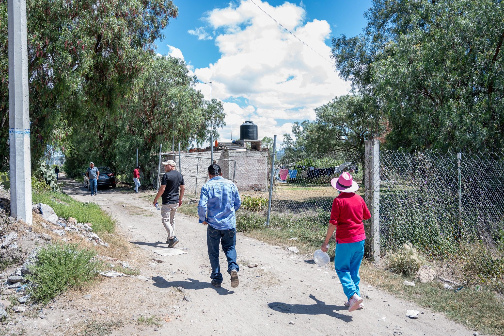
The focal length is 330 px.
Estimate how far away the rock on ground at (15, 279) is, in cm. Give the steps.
Endpoints: (8, 279), (25, 278)
Actual span ≈ 21.8 cm
Span in the image = √((25 - 8)² + (279 - 278)²) = 17 px
Depth = focal length · actual span / span in the image = 330 · 21.8 / 17 = 423.2 cm
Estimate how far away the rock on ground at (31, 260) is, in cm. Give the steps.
Endpoints: (36, 247), (24, 274)
Actual span ≈ 39.0 cm
Span in the image = √((36 - 24)² + (274 - 247)²) = 30 px
Depth = focal length · actual span / span in the image = 330 · 39.0 / 30 = 429.0 cm
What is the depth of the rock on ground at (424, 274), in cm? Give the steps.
Endpoints: (419, 268), (432, 280)
Actual span ≈ 27.6 cm
Span in the image = √((432 - 419)² + (280 - 268)²) = 18 px
Depth = focal length · actual span / span in the image = 330 · 27.6 / 18 = 506.0 cm
